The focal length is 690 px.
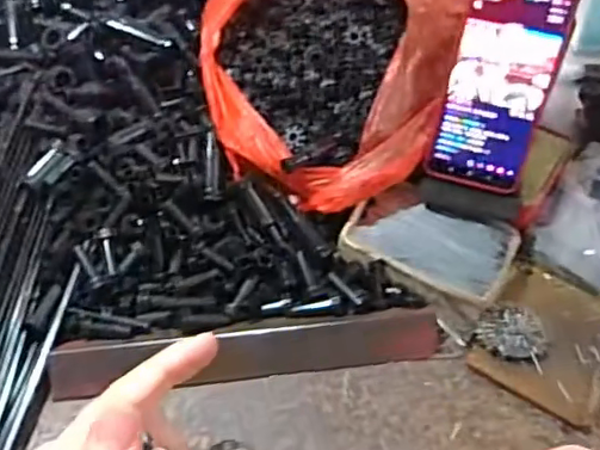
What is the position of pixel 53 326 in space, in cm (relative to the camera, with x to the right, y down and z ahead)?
(-18.4, 7.6, 50.7)

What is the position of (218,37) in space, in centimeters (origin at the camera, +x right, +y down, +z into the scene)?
(-6.8, -15.8, 57.7)

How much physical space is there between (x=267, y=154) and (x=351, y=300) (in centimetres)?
13.4

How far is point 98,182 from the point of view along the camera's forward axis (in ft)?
1.817

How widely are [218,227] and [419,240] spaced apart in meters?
0.167

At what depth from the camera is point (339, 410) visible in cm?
50.6

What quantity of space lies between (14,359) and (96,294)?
7.6 cm

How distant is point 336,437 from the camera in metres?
0.494

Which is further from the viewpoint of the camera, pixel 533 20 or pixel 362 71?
pixel 362 71

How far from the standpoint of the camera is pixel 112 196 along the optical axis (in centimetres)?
54.8

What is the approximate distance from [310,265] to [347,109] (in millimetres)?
137

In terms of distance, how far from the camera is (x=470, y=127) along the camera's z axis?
0.558 metres

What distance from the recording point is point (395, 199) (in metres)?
0.587

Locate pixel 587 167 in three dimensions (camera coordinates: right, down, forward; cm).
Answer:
(25.6, -5.1, 62.6)

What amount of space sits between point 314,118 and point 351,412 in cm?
24.2

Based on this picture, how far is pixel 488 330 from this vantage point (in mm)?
544

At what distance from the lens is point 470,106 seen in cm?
55.1

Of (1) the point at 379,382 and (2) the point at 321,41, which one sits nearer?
(1) the point at 379,382

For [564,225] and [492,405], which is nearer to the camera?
[492,405]

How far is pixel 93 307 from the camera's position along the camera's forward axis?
52.7 cm

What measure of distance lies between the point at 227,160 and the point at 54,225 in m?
0.150
